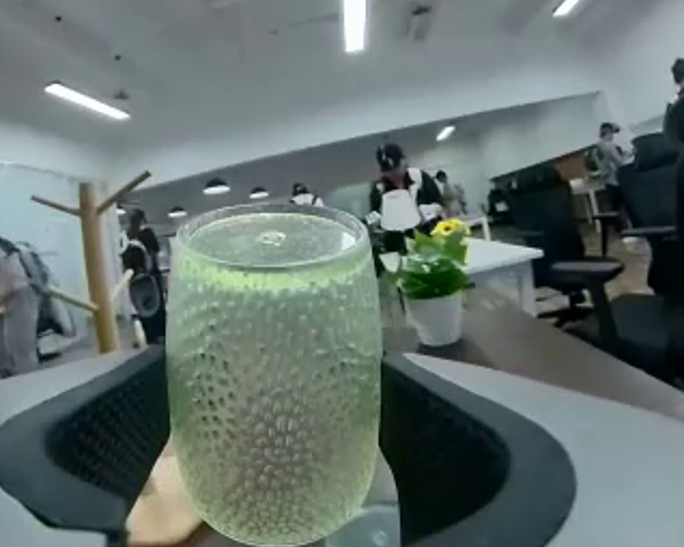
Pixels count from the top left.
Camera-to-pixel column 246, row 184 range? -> 5.43 m.
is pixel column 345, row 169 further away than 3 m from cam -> Yes.
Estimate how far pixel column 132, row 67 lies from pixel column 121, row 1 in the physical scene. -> 1.40 m.
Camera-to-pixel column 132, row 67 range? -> 3.27 m.
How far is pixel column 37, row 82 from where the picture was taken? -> 2.58 m.
